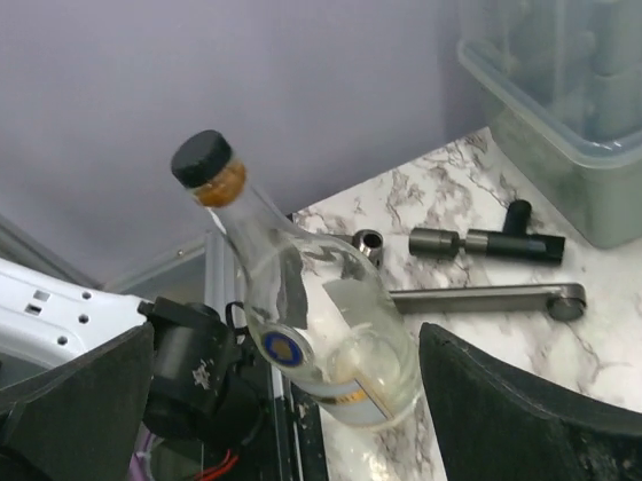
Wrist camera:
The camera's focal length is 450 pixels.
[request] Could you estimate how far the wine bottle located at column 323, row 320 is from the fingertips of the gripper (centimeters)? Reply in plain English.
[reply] Distance is 10.1 cm.
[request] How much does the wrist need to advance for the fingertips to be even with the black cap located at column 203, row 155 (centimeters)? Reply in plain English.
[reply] Looks like 8.2 cm.
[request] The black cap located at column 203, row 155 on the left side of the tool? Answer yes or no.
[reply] Yes.
